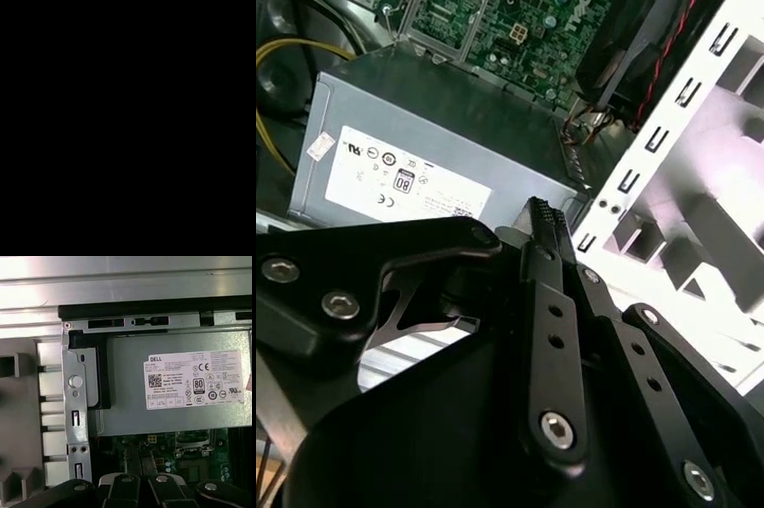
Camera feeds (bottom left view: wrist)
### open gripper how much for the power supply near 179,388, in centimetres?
Roughly 7.8 centimetres

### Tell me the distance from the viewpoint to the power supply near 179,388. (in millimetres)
Roughly 220 millimetres

